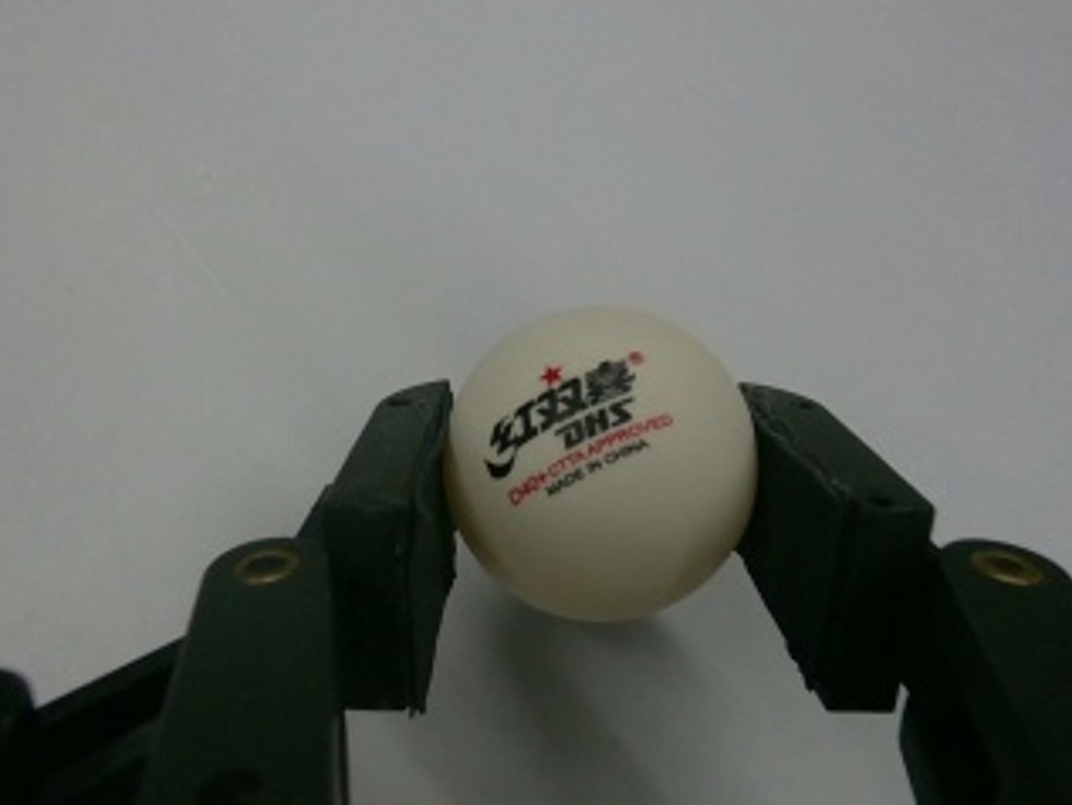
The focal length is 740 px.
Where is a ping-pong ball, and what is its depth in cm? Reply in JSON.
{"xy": [600, 458], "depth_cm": 6.9}
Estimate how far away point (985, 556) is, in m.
0.07
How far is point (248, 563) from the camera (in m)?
0.07
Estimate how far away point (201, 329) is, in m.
0.14
